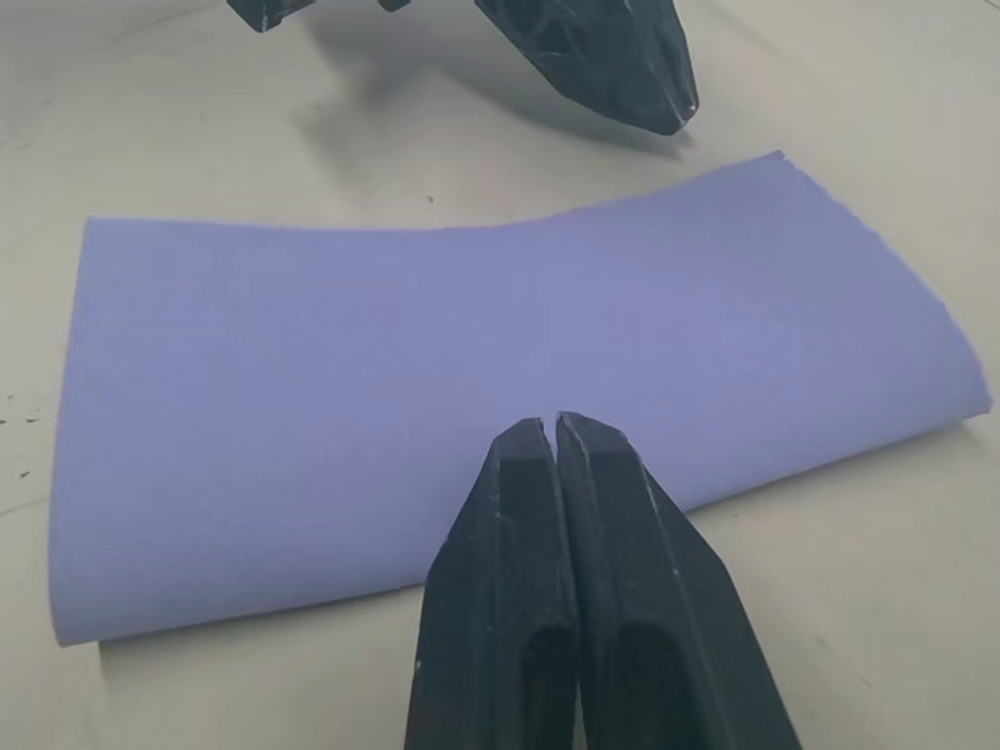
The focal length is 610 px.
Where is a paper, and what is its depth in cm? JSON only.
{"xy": [289, 397], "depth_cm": 10.0}
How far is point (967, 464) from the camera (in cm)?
10.7
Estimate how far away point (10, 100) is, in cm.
16.0
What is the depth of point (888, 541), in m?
0.100
